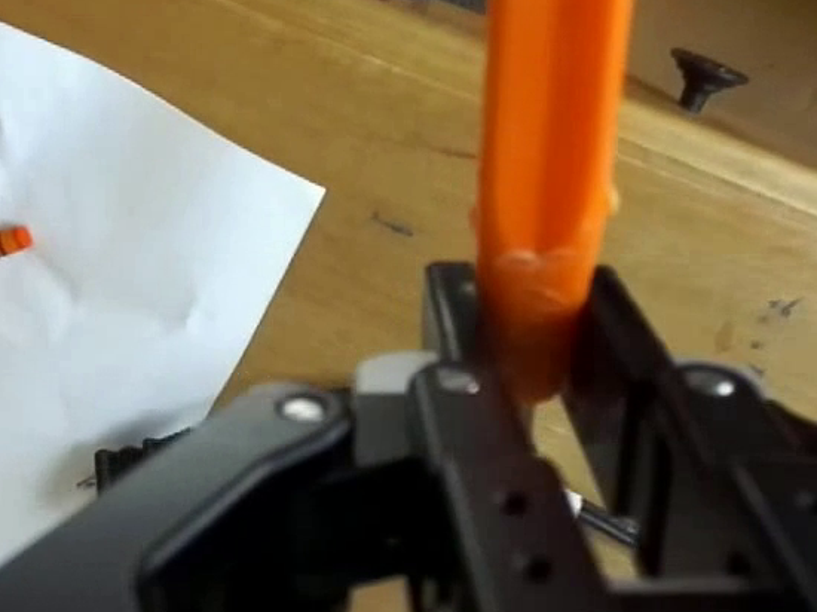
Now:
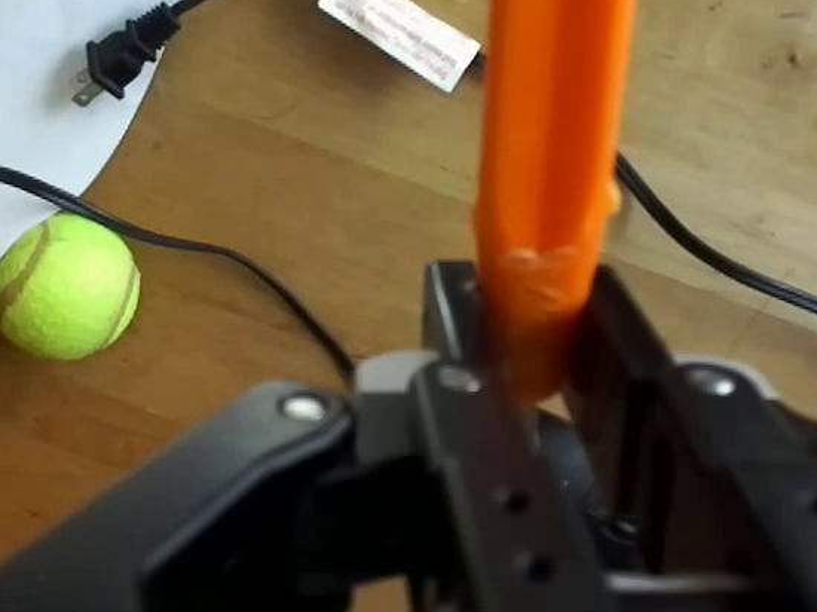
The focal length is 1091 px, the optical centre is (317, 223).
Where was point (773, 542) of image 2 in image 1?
on the gripper
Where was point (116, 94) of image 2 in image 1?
hidden
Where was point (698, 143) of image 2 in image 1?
out of view
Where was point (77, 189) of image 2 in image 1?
hidden
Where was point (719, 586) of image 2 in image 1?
on the gripper
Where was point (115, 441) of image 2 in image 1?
out of view
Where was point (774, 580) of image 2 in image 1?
on the gripper
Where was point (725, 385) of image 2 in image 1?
on the gripper
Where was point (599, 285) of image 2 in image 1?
on the gripper
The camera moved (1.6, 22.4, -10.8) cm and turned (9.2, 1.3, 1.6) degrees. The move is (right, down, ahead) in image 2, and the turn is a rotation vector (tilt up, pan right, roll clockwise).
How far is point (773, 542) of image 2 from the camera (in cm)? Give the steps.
In image 1: it moves with the camera, so can't triangulate
Estimated depth ≈ 9.2 cm
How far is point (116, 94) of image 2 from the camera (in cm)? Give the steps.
In image 1: hidden, so can't triangulate
Estimated depth ≈ 46.9 cm
